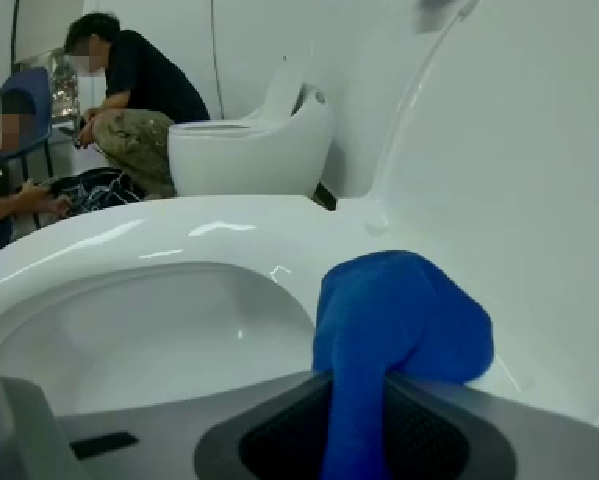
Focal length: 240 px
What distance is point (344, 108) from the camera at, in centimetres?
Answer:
Around 108.9 centimetres.
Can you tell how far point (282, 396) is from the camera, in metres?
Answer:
Around 0.077 metres.
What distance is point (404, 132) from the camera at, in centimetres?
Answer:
Around 25.2 centimetres.
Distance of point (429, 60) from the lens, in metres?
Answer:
Around 0.214 metres.
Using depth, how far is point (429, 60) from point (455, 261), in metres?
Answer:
Around 0.239 metres.
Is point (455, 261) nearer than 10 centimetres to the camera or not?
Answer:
No.
